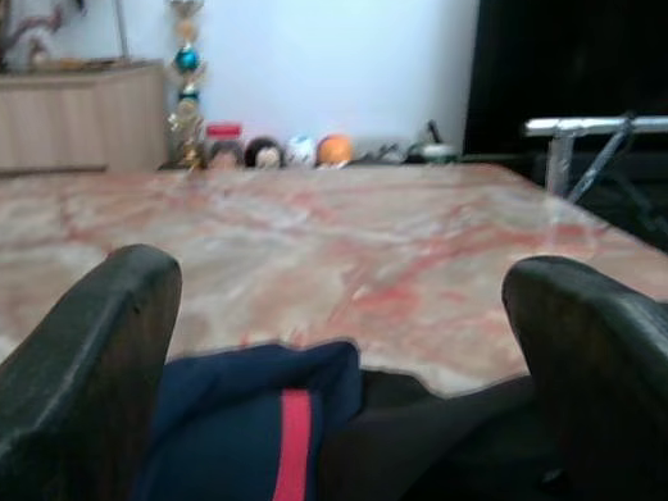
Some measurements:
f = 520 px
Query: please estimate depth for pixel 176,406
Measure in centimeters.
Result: 20.8
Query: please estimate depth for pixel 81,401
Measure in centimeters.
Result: 5.8
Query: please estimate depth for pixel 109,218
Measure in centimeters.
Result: 65.2
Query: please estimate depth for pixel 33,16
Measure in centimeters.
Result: 114.6
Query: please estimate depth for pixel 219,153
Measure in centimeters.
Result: 131.2
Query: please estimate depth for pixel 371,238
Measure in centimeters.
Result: 58.6
